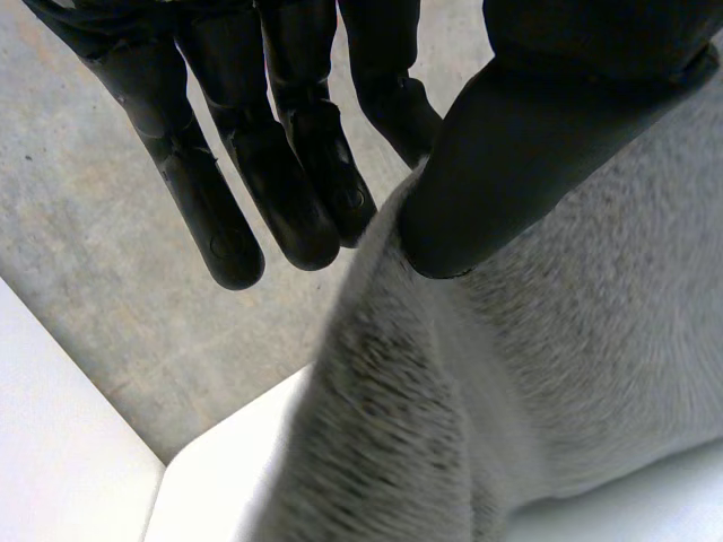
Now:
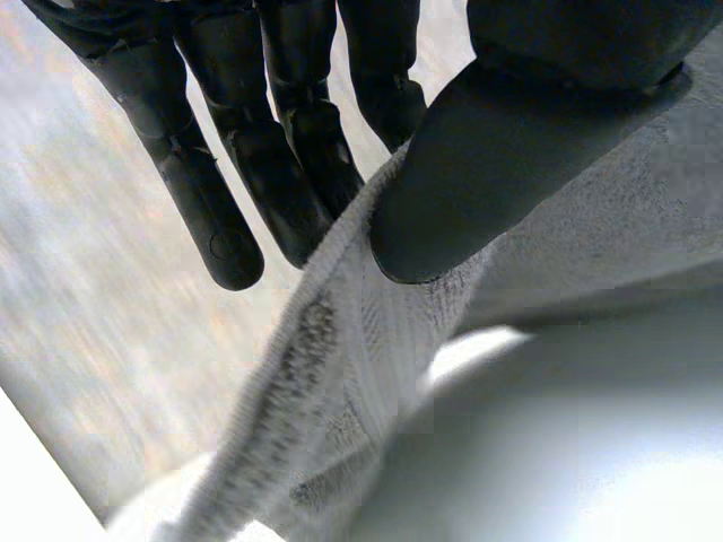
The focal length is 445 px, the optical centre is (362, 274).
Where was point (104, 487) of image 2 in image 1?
[160, 433]
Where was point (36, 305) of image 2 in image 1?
[88, 286]
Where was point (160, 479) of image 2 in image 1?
[206, 425]
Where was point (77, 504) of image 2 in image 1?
[141, 447]
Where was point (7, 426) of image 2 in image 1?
[79, 388]
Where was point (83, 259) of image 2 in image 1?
[123, 244]
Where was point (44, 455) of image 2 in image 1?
[110, 410]
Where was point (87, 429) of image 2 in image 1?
[141, 388]
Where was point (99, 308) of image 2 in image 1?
[142, 286]
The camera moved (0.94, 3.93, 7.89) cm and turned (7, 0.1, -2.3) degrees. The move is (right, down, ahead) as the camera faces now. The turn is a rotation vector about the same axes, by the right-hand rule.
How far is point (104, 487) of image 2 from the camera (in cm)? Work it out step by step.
Match in image 1: (160, 433)
Lens distortion: small
Corrected for the turn = (160, 433) rotated by (-7, -0.1, 2.3) degrees = (141, 489)
Shift in x = 141 - 104 = 37 px
Pixels from centre = 141 - 362 = -221 px
Depth = (focal length * move right - pixels from centre * move ahead) / shift = (445 * 0.94 - (-221) * 7.89) / 37 = (418.3 - (-1743.69)) / 37 = 2161.99 / 37 = 58.4 cm
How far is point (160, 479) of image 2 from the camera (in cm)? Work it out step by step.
Match in image 1: (206, 425)
Lens distortion: small
Corrected for the turn = (206, 425) rotated by (-7, -0.1, 2.3) degrees = (190, 482)
Shift in x = 190 - 160 = 30 px
Pixels from centre = 190 - 362 = -172 px
Depth = (focal length * move right - pixels from centre * move ahead) / shift = (445 * 0.94 - (-172) * 7.89) / 30 = (418.3 - (-1357.08)) / 30 = 1775.38 / 30 = 59.2 cm
